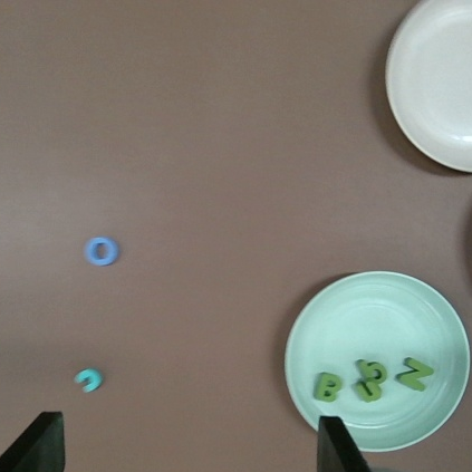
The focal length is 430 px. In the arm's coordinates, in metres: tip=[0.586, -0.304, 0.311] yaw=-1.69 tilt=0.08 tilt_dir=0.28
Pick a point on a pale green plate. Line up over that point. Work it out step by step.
Pale green plate: at (379, 317)
Going straight down, the gripper lands at: (219, 324)
Gap right in the image ≈ 0.174 m
Gap up in the image ≈ 0.007 m
Image right, in the arm's axes = (cos(yaw), sin(yaw)) = (cos(-1.69), sin(-1.69)) = (-0.119, -0.993)
Image up, in the arm's axes = (-sin(yaw), cos(yaw)) = (0.993, -0.119)
Move = gap right · image right + gap up · image up = 0.174 · (-0.119, -0.993) + 0.007 · (0.993, -0.119) = (-0.014, -0.174) m
Target = tip + move = (0.586, -0.304) + (-0.014, -0.174) = (0.572, -0.478) m
Length of the move = √((-0.014)² + (-0.174)²) = 0.175 m
Lined up before the move (within 0.02 m)? 0.175 ≥ 0.02, so no
